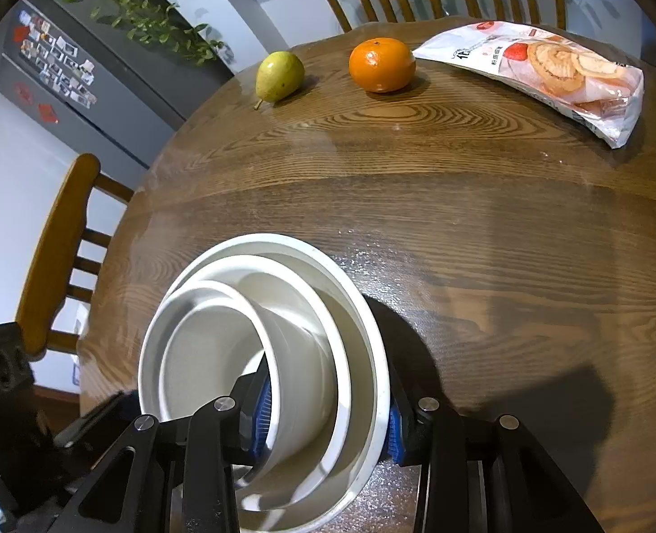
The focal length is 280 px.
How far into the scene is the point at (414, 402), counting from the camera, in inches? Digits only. 3.1
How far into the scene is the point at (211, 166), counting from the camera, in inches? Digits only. 11.3
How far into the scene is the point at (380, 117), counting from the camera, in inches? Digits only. 8.2
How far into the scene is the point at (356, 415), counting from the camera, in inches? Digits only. 3.4
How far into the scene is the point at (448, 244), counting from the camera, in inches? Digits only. 5.8
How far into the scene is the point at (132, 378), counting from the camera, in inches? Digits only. 8.5
